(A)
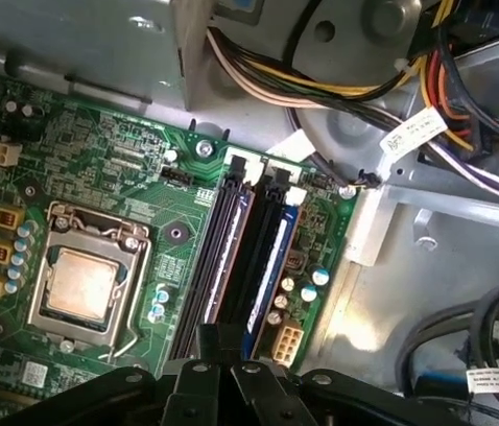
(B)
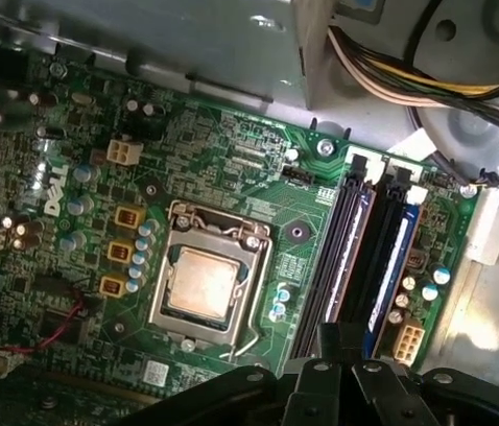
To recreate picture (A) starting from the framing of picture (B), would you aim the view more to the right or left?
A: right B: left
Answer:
A
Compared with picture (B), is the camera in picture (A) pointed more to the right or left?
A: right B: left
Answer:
A
